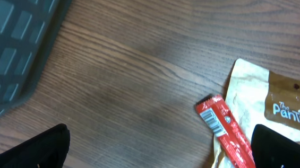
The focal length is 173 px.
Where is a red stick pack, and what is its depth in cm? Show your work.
Pixel: (224, 131)
Edge pixels: (218, 141), (240, 127)
Apparent size = sqrt((240 - 218)**2 + (141 - 127)**2) = 26 px
Real size ~ 2.9 cm
Depth = focal length * real size / apparent size = 173 * 2.9 / 26 = 19.3 cm
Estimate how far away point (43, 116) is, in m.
0.225
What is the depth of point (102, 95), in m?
0.224
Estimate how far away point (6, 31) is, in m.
0.140
